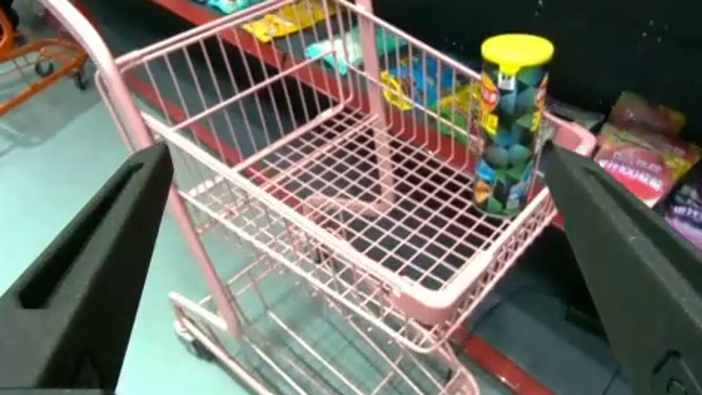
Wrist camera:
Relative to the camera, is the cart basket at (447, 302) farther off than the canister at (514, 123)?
No

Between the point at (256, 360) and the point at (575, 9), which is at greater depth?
The point at (256, 360)

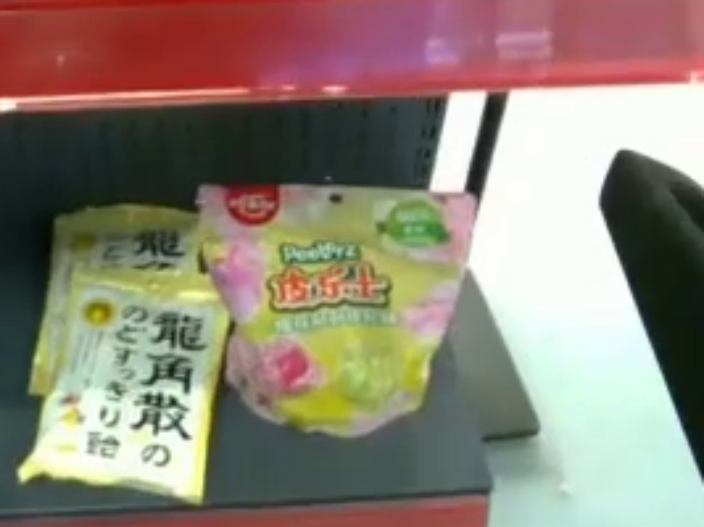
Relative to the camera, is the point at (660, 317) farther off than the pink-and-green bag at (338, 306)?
No

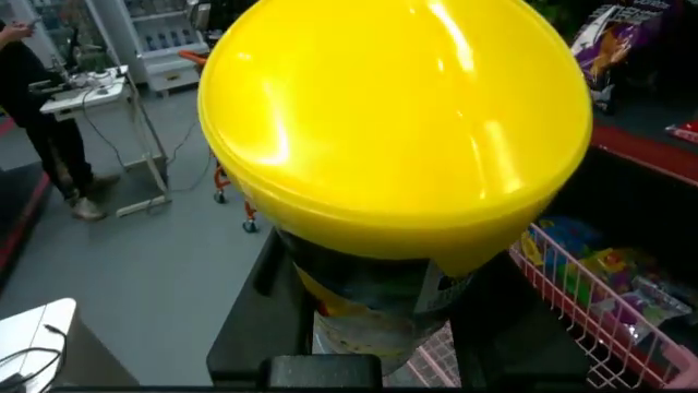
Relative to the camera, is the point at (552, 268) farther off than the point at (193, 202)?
No

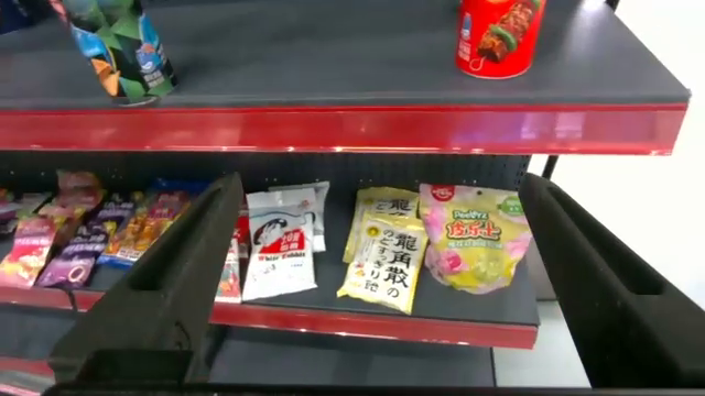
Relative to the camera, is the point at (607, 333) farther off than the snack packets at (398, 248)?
No

